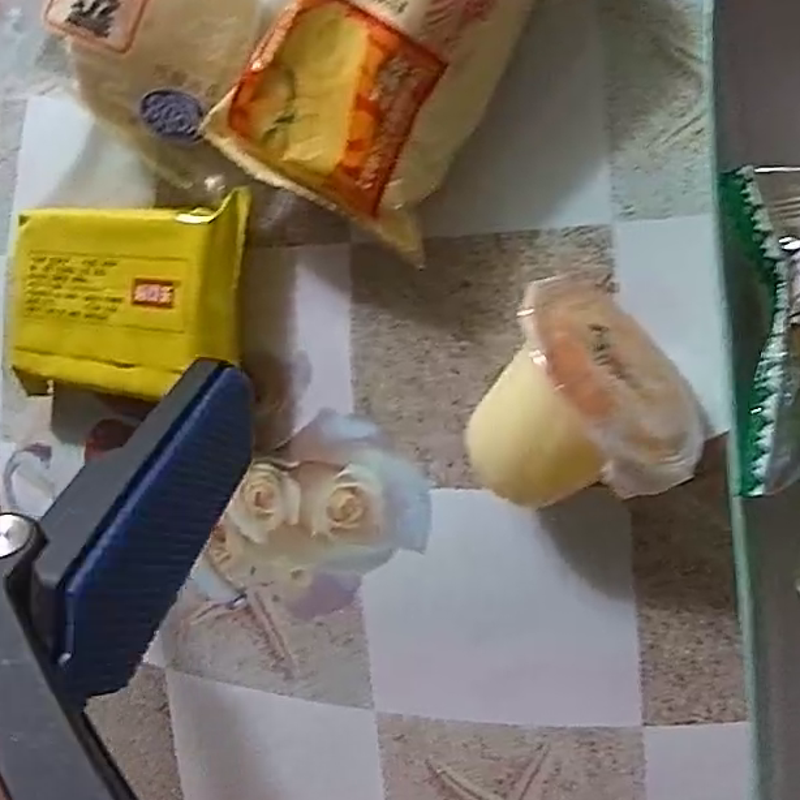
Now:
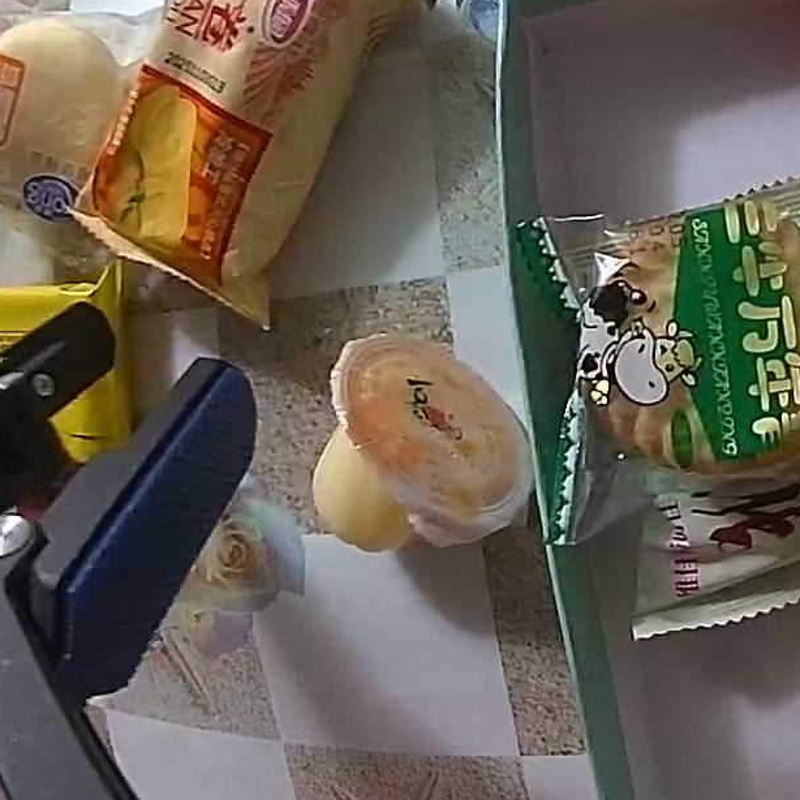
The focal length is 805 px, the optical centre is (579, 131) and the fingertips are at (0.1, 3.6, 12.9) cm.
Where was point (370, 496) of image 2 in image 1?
[551, 442]
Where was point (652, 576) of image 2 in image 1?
out of view
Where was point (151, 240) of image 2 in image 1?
[298, 164]
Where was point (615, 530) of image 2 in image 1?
out of view
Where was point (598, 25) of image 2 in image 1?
out of view
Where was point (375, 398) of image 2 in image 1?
[566, 338]
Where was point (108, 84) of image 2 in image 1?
out of view
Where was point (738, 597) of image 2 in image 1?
out of view
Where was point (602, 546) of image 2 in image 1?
[783, 499]
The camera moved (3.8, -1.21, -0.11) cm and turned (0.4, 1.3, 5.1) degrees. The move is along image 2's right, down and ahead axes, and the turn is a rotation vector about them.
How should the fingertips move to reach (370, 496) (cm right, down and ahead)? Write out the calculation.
Same point in image 1: (551, 442)
Lens distortion: too large to triangulate
Estimated depth ≈ 14.4 cm
Right of the camera ≈ -4.1 cm
Down from the camera ≈ 7.2 cm
Offset = (right, down, depth) - fingertips = (-4.1, 7.2, 14.4) - (0.1, 3.6, 12.9) = (-4.2, 3.6, 1.5) cm
Between the fingers? no
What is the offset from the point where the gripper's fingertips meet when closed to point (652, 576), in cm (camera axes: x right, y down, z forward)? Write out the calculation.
Same point in image 1: out of view, so can't triangulate
Estimated depth ≈ 14.4 cm
Right of the camera ≈ 1.5 cm
Down from the camera ≈ 9.0 cm
Offset = (right, down, depth) - fingertips = (1.5, 9.0, 14.4) - (0.1, 3.6, 12.9) = (1.4, 5.4, 1.5) cm
Between the fingers? no
